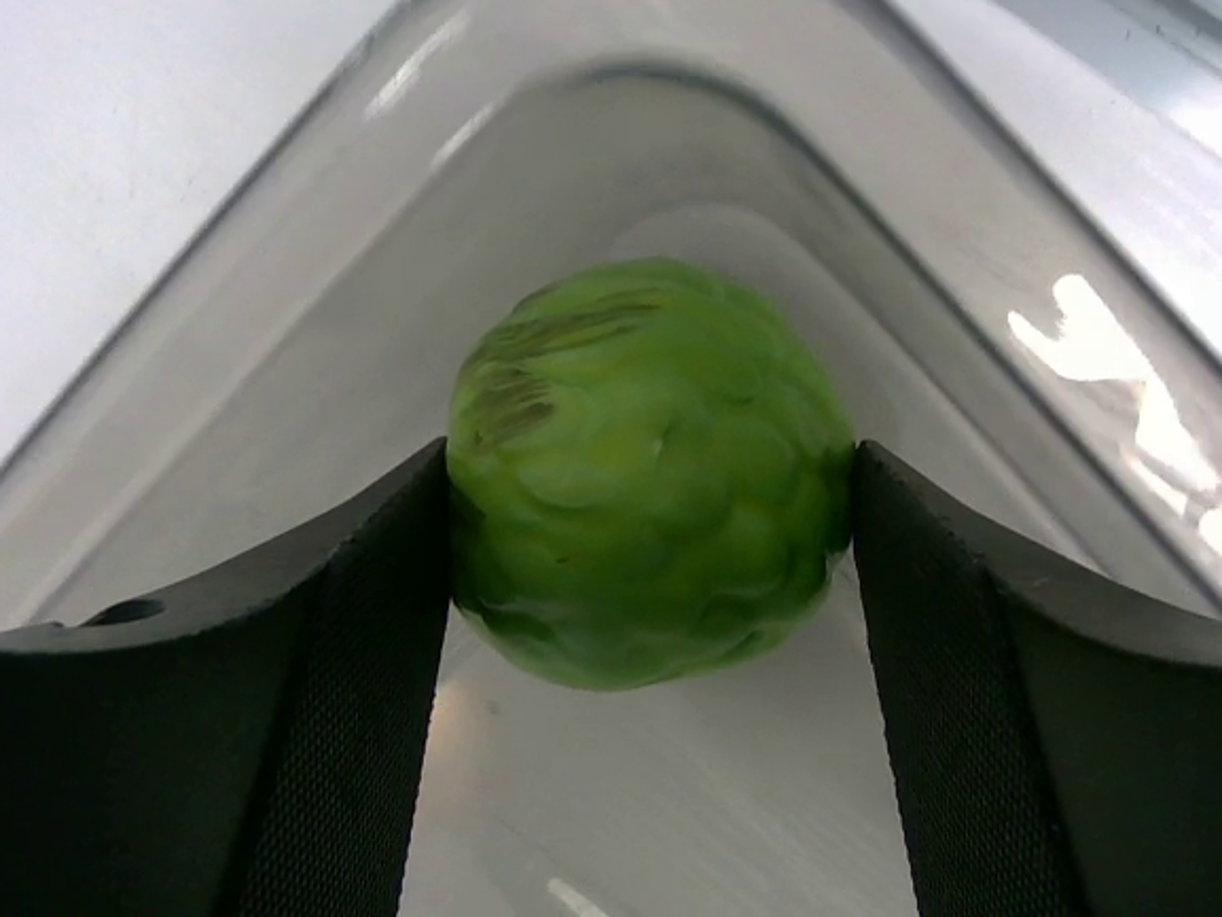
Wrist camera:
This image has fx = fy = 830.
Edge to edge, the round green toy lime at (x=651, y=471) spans 6.5 cm.
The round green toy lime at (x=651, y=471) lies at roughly 11.7 cm from the camera.
